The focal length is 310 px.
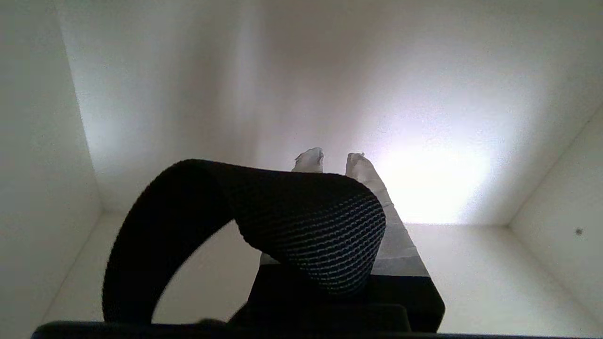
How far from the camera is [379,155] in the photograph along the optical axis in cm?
52.1

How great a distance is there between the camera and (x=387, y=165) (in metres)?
0.532

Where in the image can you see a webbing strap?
[301,212]

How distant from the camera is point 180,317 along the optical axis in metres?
0.364

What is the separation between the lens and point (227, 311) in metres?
0.375

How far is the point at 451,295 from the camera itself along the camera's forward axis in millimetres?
480

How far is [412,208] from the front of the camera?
0.585 meters

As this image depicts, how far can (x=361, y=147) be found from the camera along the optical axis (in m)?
0.511

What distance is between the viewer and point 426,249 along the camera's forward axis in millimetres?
557
